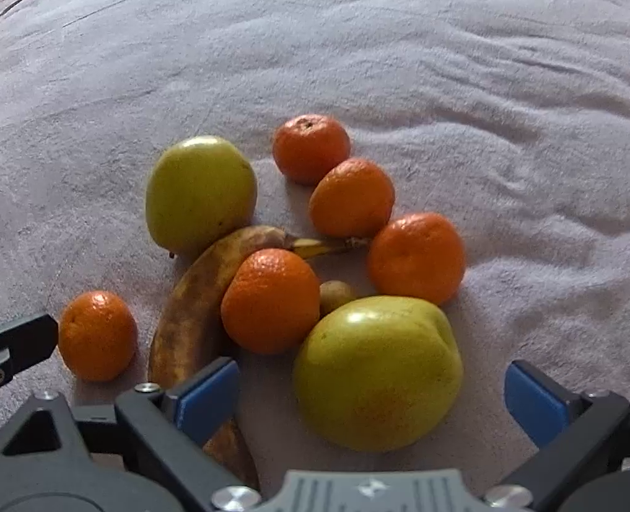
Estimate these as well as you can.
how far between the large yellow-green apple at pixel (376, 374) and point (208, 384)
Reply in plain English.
~2.7 in
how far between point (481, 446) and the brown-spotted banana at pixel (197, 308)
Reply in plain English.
~5.6 in
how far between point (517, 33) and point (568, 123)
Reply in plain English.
~5.5 in
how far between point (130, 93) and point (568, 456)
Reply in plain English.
~17.1 in
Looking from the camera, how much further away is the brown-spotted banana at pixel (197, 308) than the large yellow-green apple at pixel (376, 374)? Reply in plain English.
2.1 in more distance.
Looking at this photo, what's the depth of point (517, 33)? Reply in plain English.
Roughly 14.6 in from the viewpoint.
